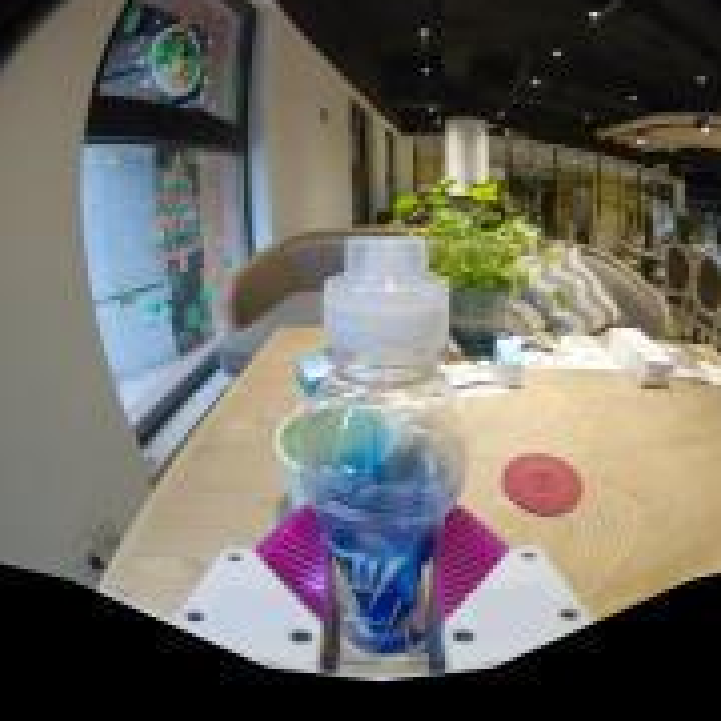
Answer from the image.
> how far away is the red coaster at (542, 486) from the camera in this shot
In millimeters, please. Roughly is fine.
302 mm
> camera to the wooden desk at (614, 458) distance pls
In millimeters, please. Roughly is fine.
319 mm
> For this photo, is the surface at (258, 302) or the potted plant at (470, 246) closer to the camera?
The potted plant at (470, 246)
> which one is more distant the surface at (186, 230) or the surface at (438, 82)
The surface at (438, 82)
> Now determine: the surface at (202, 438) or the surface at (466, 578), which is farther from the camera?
The surface at (202, 438)
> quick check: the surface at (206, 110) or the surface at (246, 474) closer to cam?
The surface at (246, 474)
